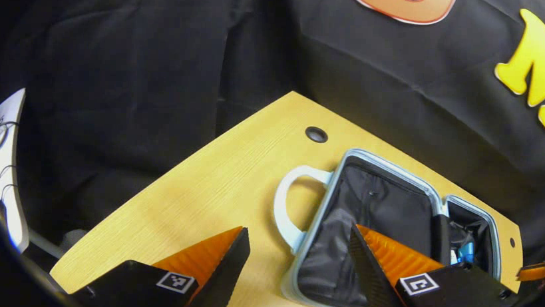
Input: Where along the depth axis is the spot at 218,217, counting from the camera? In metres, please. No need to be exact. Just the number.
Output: 0.25
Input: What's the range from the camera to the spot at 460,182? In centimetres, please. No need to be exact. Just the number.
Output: 45
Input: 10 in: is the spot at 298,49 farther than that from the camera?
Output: yep
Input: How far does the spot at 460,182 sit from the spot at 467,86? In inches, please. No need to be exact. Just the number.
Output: 14
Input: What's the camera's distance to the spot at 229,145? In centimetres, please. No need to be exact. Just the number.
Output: 34
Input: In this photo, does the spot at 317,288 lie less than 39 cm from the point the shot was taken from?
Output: yep
